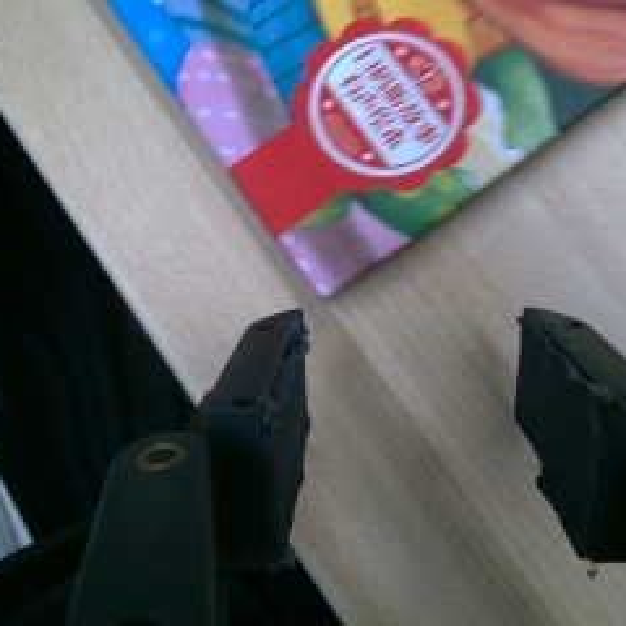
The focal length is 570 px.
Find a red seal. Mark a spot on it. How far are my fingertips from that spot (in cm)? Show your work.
Where the fingertips would meet: at (411, 345), depth ≈ 11.2 cm
Red seal: at (384, 97), depth ≈ 10.7 cm
Forward = object depth − fingertip depth = 10.7 − 11.2 = -0.5 cm
Right of the fingertips ≈ -0.5 cm
Down from the fingertips ≈ -4.7 cm
Distance = √(forward² + right² + down²) = √((-0.5)² + (-0.5)² + (-4.7)²) = 4.8 cm
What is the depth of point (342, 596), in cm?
11.1
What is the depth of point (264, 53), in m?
0.109
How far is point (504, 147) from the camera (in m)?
0.106
